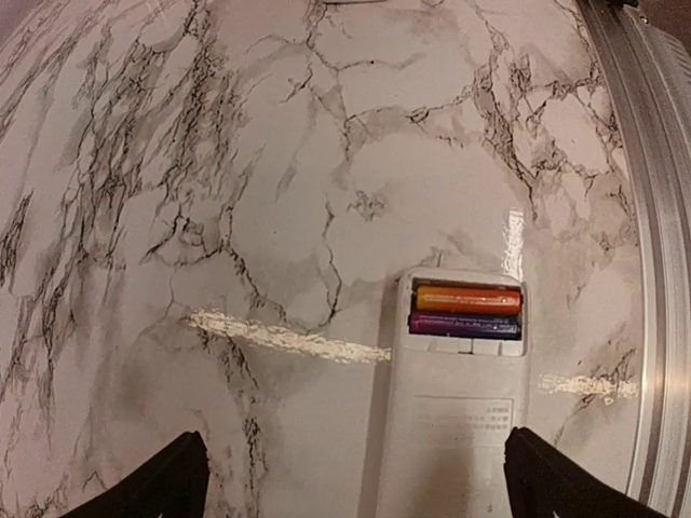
[request] What vertical offset, in the gripper frame, lies between the orange battery located at [476, 301] and the gripper's approach axis? (Unit: millimetres)
[reply] 19 millimetres up.
[request] Q: how far are the fingertips from the white remote control located at [459, 389]?
(A) 50 millimetres
(B) 12 millimetres
(C) 6 millimetres
(D) 25 millimetres
[reply] A
[request] Which way is the orange battery located at [476, 301] from the fingertips, left or right, and how far?
(A) 47 millimetres left
(B) 47 millimetres right
[reply] B
[request] How far forward of the tool tip is the orange battery located at [476, 301], along the tool axis?
(A) 55 millimetres
(B) 89 millimetres
[reply] A
